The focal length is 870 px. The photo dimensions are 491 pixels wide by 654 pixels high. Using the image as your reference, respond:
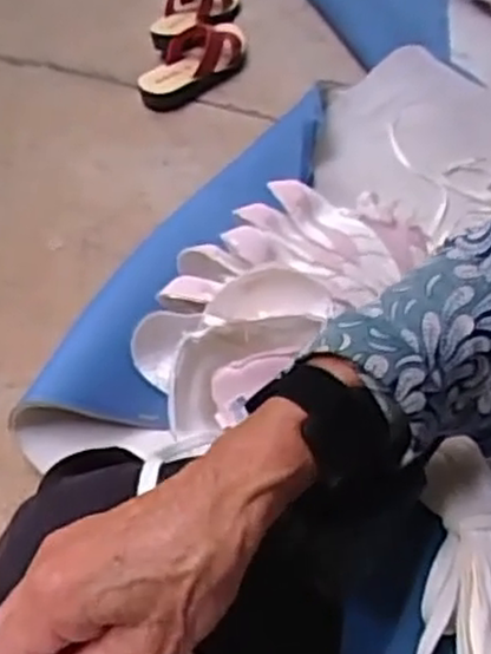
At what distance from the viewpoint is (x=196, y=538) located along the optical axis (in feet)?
1.081

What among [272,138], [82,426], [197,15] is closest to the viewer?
[82,426]

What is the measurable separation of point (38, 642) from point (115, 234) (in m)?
0.902

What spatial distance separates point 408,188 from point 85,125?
0.506 metres

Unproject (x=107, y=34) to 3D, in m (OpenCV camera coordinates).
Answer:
(-0.246, -0.523, 1.554)

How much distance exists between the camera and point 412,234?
956 mm

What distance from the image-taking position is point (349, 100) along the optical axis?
1311 millimetres

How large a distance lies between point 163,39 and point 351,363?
3.969ft

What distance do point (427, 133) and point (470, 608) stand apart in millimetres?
944

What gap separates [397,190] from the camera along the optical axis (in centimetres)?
119.9

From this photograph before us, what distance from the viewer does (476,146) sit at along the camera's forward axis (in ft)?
4.106

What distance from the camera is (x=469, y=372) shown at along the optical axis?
0.378 metres

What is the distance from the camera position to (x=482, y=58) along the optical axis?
4.810 ft

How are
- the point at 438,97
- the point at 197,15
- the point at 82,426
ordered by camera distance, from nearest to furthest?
the point at 82,426 → the point at 438,97 → the point at 197,15

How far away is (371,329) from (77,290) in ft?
2.698

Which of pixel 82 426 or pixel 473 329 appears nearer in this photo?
pixel 473 329

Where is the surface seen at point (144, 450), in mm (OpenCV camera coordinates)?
(-109, 134, 966)

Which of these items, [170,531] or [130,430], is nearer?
[170,531]

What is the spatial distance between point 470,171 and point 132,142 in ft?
1.651

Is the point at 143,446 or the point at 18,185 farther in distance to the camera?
the point at 18,185

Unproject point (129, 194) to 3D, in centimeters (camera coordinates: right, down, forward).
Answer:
(-16.4, -18.9, 123.8)

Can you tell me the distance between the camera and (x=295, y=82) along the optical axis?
1436 mm

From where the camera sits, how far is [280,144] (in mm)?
1174
